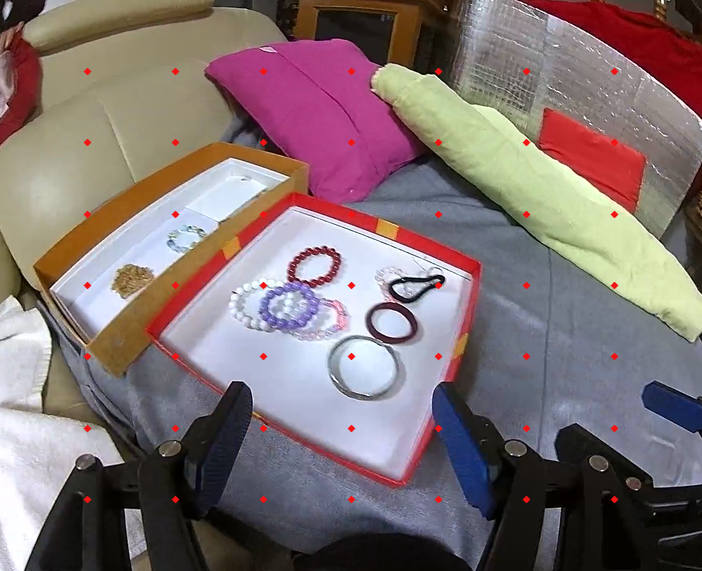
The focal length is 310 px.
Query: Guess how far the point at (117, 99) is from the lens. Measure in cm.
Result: I'd estimate 33.3 centimeters.
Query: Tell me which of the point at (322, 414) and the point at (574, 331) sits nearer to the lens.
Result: The point at (322, 414), I think.
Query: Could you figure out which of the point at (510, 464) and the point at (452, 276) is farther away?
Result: I'd go with the point at (452, 276).
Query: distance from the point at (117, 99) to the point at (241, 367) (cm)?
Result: It's about 48.2 centimeters.
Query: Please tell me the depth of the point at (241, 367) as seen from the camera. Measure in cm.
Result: The camera is 25.8 centimeters from the point at (241, 367).
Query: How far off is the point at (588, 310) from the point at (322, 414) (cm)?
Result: About 42.3 centimeters apart.
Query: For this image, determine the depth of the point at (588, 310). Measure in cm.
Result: It's 37.9 centimeters away.
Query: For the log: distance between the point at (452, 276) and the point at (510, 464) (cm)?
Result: About 31.4 centimeters, straight-line.
